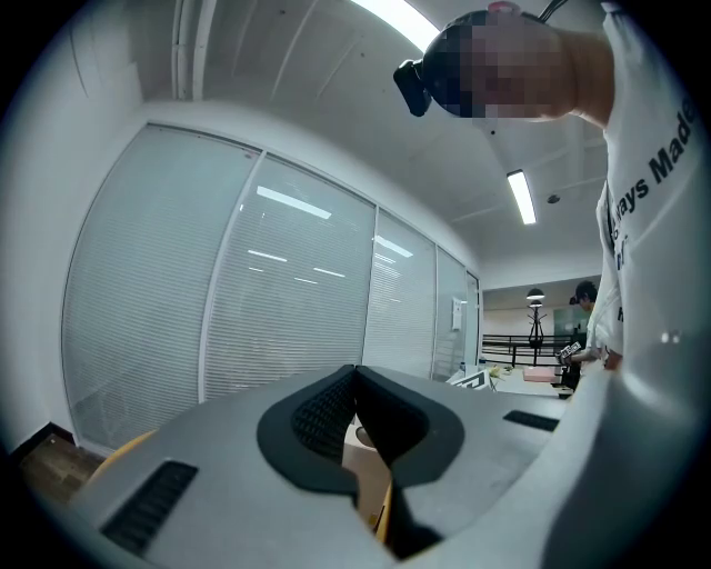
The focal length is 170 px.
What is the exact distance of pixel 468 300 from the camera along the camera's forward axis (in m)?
2.755

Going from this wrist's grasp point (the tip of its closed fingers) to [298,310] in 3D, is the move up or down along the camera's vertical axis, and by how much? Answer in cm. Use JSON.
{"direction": "down", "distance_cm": 12.9}

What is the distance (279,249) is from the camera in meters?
1.045

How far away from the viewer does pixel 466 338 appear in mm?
2587

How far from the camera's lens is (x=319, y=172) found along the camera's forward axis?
1.256m

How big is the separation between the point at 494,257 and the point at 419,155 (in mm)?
2820

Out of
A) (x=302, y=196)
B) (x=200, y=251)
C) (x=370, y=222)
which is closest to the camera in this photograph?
(x=200, y=251)

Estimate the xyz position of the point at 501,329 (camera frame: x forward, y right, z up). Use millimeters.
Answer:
(3041, 3301, -1054)

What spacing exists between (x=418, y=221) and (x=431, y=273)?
0.708 m

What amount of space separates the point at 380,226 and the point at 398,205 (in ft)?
1.657

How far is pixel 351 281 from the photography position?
1.340m

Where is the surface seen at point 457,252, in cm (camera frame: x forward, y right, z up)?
(268.5, 178.4, 54.0)

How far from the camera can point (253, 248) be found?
950mm

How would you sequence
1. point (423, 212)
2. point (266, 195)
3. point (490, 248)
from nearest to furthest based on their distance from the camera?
point (266, 195), point (423, 212), point (490, 248)

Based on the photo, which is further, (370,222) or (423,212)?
(423,212)

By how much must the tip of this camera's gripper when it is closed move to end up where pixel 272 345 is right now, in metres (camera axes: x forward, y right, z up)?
(0.840, -0.529, -0.333)

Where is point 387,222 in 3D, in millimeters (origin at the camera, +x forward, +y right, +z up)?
(1684, 323, 635)

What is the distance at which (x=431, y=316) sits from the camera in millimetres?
1984

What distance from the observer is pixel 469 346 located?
104.83 inches

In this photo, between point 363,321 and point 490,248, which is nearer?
point 363,321

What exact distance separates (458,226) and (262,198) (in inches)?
129.63

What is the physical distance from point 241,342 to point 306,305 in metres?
0.470

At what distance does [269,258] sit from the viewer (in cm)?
100.3

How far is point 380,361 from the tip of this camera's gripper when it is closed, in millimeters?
1482

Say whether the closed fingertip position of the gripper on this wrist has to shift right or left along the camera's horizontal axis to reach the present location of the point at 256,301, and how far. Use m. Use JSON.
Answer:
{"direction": "left", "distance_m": 0.616}

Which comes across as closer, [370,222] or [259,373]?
[259,373]

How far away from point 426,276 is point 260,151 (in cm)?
210.5
